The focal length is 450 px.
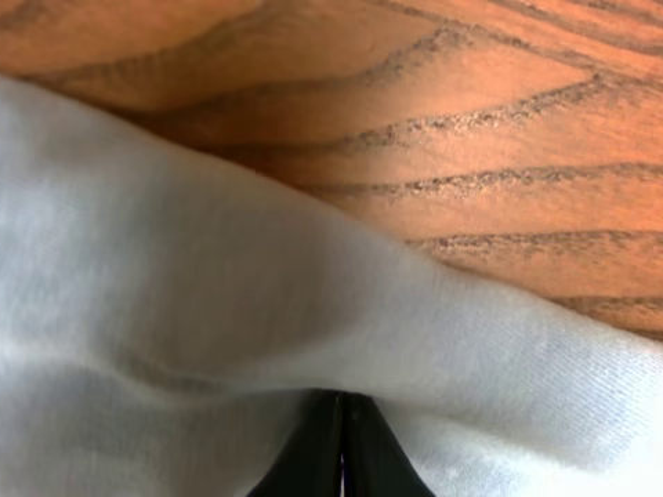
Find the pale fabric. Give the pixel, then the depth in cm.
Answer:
(111, 278), 8.7 cm

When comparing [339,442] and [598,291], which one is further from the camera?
[598,291]

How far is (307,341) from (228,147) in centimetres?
4.2

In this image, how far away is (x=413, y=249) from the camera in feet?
0.310

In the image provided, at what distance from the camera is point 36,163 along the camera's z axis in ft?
0.270

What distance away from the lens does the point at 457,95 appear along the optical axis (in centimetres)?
9.0

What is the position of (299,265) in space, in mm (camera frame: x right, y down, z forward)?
(-6, 3, 88)

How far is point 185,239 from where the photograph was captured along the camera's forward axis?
87 millimetres

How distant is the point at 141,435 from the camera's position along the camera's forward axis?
9.4 cm

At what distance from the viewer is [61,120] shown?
83 mm

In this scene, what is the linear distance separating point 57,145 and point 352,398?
0.235 ft

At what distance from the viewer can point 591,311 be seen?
0.319 ft

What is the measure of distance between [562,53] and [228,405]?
0.100m

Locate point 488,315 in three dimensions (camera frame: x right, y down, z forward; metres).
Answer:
(0.032, 0.014, 0.089)

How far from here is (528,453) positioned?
0.313 ft

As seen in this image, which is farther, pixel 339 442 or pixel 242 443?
pixel 242 443

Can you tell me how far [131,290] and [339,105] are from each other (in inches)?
2.13
